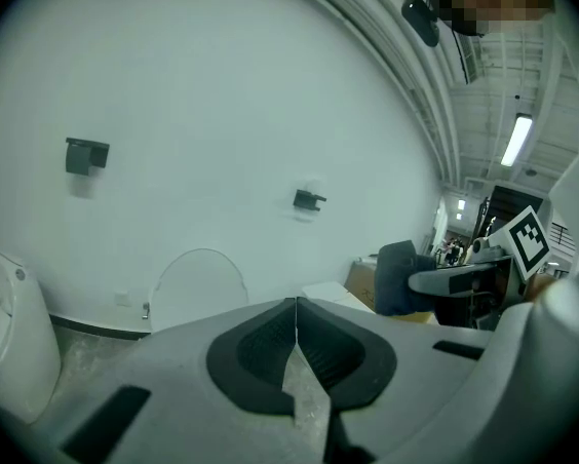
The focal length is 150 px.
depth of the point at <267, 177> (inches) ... 31
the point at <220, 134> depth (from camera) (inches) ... 24
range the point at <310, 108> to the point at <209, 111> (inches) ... 22
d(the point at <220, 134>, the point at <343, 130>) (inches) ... 32
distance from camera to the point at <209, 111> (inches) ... 21
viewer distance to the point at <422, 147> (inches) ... 66
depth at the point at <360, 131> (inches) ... 40
